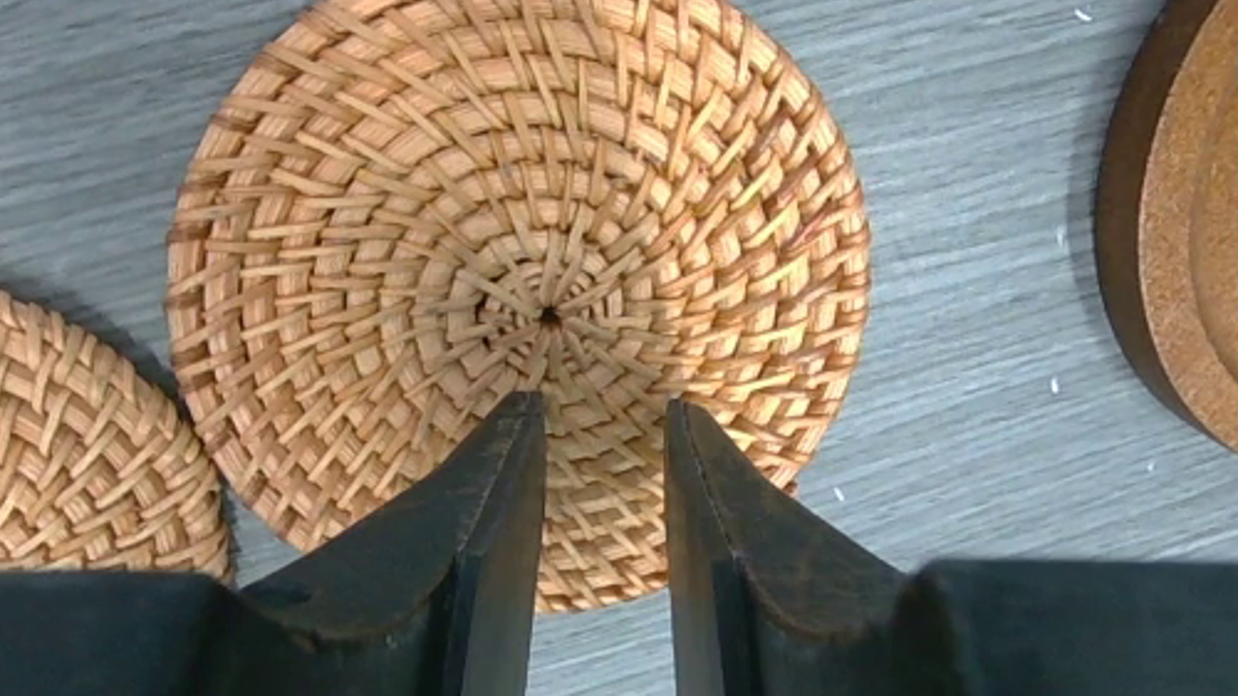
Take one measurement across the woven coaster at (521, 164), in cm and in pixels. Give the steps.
Physical size ≈ 10.0 cm
Edge pixels: (188, 183), (858, 349)
Size in pixels = √((858 - 188)² + (349 - 183)²) = 690 px
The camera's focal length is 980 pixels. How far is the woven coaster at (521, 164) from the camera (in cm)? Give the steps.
Distance = focal length × physical size / size in pixels = 980 × 10.0 / 690 = 14.2 cm
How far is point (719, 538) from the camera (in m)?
0.089
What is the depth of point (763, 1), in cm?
14.5
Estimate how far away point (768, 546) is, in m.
0.088
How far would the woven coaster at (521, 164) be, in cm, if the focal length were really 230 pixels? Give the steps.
Distance = focal length × physical size / size in pixels = 230 × 10.0 / 690 = 3.3 cm
